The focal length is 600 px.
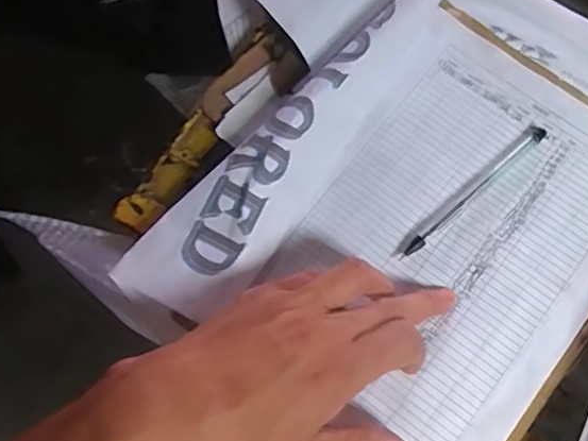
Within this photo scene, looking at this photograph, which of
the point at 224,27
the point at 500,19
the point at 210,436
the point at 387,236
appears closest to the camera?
the point at 210,436

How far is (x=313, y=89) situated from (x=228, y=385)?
0.197 meters

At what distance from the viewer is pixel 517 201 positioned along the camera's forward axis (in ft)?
1.248

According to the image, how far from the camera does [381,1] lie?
0.441 metres

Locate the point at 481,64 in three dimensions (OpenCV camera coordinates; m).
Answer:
(0.133, -0.111, 0.416)

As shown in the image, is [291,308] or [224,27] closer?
[291,308]

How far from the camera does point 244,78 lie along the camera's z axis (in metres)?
0.446

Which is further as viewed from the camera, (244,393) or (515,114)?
(515,114)

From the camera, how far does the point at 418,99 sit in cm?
41.7

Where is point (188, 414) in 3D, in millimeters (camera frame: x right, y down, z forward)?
(-47, 90, 281)

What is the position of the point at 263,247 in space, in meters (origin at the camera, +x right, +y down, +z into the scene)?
(-0.017, 0.017, 0.381)

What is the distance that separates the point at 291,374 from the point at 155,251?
14.2cm

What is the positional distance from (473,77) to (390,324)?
202 mm

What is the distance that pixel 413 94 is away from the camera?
0.418 metres

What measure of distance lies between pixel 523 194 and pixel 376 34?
0.143 meters

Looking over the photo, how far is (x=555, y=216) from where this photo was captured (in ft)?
1.228

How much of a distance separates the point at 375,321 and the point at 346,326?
0.062 feet

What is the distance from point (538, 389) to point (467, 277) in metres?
0.083

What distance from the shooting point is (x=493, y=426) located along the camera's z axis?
33.6 centimetres

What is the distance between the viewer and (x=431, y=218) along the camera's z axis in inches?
15.01

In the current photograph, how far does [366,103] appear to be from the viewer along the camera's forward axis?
1.330 feet

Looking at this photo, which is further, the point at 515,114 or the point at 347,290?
the point at 515,114

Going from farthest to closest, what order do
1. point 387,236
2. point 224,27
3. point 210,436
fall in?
point 224,27 > point 387,236 > point 210,436
